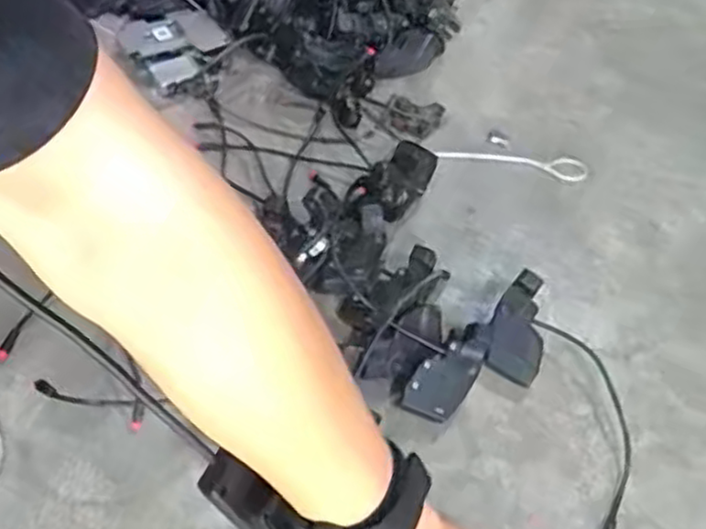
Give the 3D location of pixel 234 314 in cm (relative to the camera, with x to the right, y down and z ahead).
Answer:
(-4.3, 1.8, 26.1)

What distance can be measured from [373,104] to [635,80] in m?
0.277

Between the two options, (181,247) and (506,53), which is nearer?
(181,247)

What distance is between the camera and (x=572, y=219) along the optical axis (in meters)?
0.633

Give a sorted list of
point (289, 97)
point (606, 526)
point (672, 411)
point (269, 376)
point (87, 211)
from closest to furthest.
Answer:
point (87, 211) → point (269, 376) → point (606, 526) → point (672, 411) → point (289, 97)

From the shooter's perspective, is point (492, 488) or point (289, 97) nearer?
point (492, 488)

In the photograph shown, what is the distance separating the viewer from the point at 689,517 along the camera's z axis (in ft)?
1.619

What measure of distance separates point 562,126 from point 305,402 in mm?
499

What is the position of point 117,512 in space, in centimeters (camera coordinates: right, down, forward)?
(-15.4, 16.3, 47.1)

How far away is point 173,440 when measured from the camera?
0.497m

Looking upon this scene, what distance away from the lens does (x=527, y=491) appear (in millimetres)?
497

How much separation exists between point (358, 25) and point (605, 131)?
261 millimetres

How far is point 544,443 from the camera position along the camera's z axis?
516mm

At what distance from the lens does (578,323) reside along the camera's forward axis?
0.569 metres

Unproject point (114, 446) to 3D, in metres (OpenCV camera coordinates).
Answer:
(-0.164, 0.125, 0.493)

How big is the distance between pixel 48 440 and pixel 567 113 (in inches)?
21.53

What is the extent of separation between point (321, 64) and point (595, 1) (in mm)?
392

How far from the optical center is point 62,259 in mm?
249

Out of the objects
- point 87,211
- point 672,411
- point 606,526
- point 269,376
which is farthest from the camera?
point 672,411

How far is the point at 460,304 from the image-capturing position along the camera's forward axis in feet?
1.907

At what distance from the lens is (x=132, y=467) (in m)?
0.487

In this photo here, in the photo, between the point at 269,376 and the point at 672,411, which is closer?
the point at 269,376

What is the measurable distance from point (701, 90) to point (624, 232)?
249 mm
